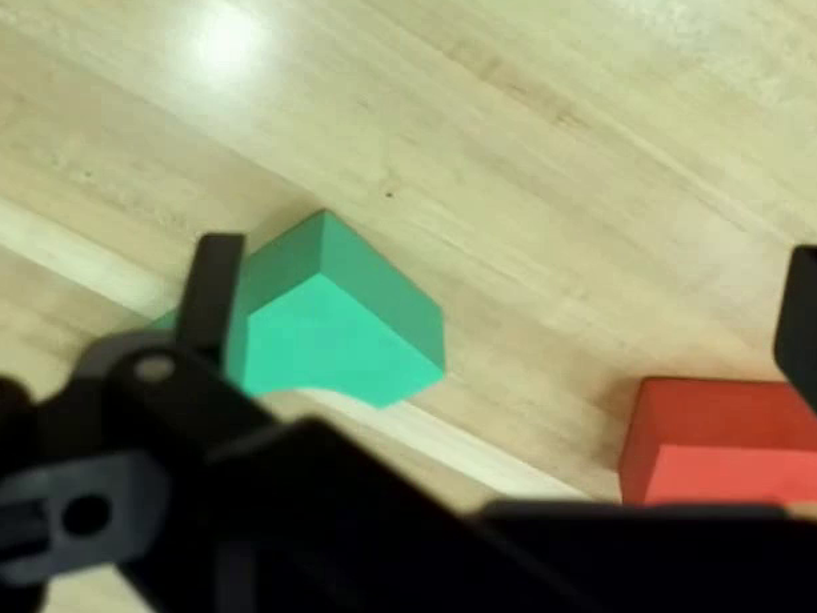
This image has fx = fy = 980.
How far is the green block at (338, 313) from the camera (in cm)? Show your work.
Real size ≈ 6.7 cm
Edge pixels: (331, 391), (347, 223)
Size in pixels = √((347 − 331)² + (391 − 223)²) = 169 px
Distance = focal length × real size / size in pixels = 980 × 6.7 / 169 = 38.9 cm
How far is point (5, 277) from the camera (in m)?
0.418
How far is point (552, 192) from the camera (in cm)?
37.1
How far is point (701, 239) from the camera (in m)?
0.380
